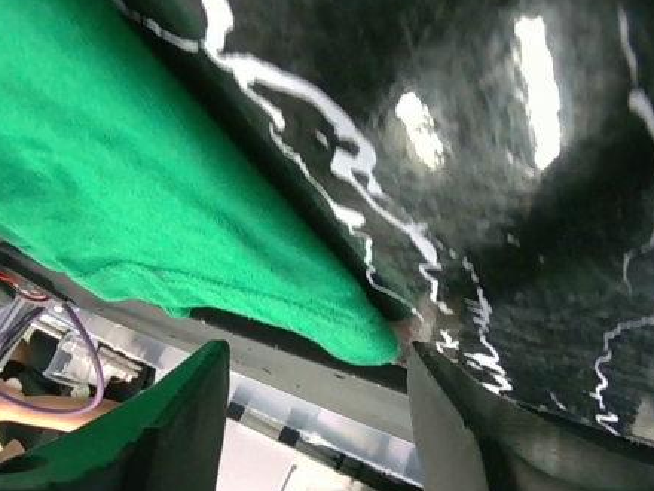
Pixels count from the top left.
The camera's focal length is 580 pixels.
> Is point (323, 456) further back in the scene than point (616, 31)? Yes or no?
Yes
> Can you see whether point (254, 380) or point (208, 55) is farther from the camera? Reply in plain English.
I'd go with point (254, 380).
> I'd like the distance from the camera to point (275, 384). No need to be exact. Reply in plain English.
Its depth is about 0.39 m.
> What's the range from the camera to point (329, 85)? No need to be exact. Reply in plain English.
Estimated at 0.08 m.
